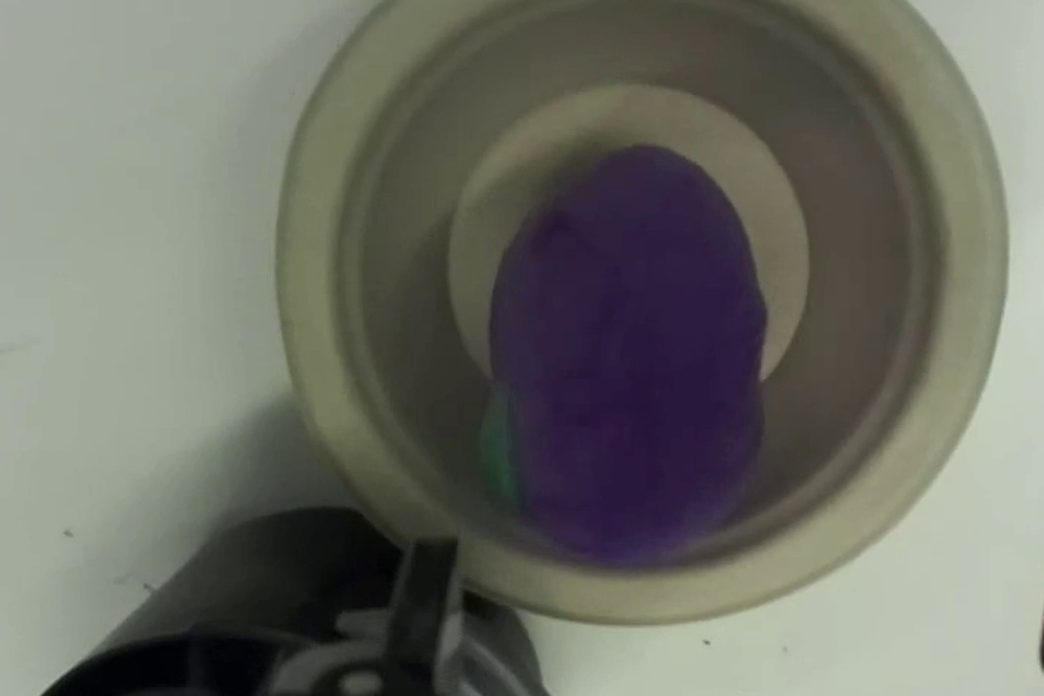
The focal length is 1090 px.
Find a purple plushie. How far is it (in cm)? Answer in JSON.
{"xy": [630, 302], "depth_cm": 19.9}
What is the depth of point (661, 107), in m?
0.26
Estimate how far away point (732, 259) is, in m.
0.21
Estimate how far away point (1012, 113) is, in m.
0.25
